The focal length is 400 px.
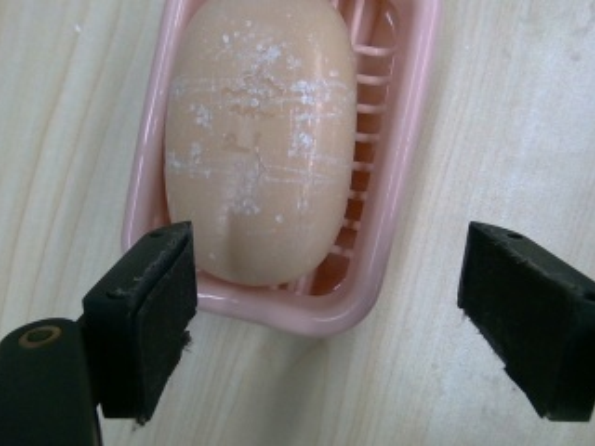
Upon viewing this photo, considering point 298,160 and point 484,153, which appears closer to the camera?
point 298,160

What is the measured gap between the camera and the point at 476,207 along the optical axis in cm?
15.0

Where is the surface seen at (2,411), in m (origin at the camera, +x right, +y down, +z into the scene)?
(-0.037, 0.024, 0.050)

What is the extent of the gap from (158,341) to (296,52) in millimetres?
82

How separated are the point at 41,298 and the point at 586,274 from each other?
215mm

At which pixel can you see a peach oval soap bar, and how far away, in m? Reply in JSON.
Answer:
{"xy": [261, 140], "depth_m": 0.113}

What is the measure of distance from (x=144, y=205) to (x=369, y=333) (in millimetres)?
95

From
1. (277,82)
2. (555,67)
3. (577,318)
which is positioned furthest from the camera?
(555,67)

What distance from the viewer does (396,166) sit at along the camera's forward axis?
0.403 ft

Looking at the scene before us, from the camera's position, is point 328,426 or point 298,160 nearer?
point 298,160

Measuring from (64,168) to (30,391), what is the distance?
0.442ft

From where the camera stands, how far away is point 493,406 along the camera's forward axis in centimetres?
15.2

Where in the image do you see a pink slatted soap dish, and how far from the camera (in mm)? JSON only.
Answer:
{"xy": [393, 157], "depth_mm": 123}

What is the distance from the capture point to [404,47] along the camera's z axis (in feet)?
0.404

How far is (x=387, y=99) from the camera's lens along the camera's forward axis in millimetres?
128

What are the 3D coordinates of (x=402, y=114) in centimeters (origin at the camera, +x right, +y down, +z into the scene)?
(3.2, -3.3, 12.4)

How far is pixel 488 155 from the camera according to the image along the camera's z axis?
0.490 ft

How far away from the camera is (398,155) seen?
123mm

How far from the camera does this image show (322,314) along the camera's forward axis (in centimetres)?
12.3
